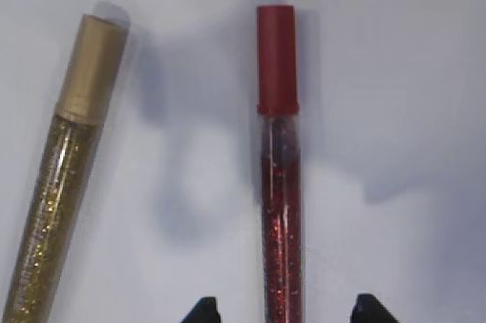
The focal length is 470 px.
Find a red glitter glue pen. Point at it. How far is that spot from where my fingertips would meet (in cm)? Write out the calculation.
Where the fingertips would meet: at (283, 309), depth: about 12.1 cm
Red glitter glue pen: at (278, 107), depth: about 15.0 cm
Ahead = object depth - fingertip depth = 15.0 - 12.1 = 2.9 cm
Right of the fingertips: about -0.2 cm
Down from the fingertips: about -5.9 cm
Straight-line distance = sqrt(ahead^2 + right^2 + down^2) = sqrt(2.9^2 + (-0.2)^2 + (-5.9)^2) = 6.6 cm
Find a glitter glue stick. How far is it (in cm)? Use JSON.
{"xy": [82, 104], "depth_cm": 15.2}
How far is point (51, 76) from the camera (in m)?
0.160
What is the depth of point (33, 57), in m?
0.158
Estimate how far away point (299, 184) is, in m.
0.163
